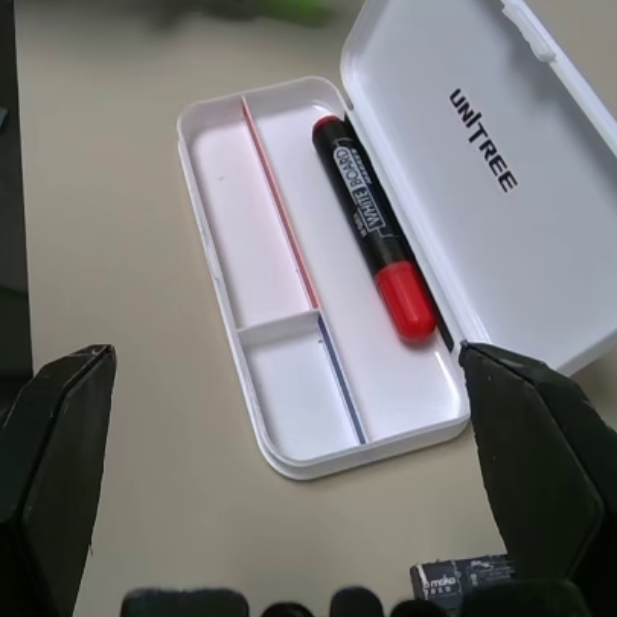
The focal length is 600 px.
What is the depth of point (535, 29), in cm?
20.0
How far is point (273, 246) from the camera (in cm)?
27.8
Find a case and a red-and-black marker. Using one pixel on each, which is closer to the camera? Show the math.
Case: at (553, 247), depth ≈ 20.4 cm
Red-and-black marker: at (398, 279), depth ≈ 25.1 cm
Compare the depths: 20.4 < 25.1
Closer to the camera: case
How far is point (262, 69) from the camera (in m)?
0.336
